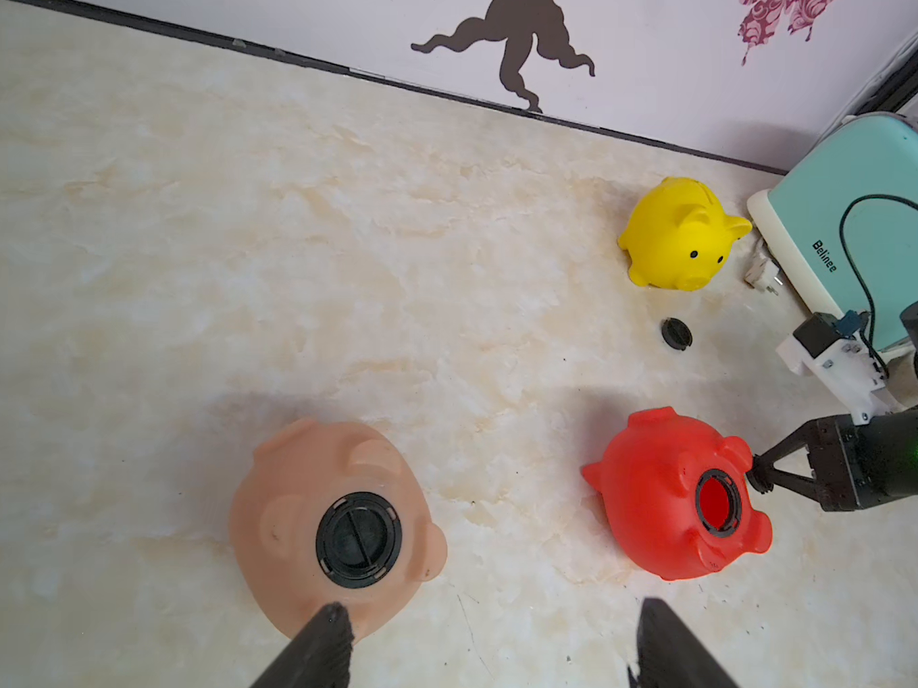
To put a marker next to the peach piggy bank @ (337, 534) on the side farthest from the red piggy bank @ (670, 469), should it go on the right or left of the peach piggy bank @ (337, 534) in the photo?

left

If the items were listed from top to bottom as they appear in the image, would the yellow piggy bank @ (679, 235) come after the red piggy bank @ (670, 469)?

no

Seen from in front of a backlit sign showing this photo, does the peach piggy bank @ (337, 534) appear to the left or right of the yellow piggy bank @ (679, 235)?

left

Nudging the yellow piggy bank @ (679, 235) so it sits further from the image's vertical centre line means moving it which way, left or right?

right

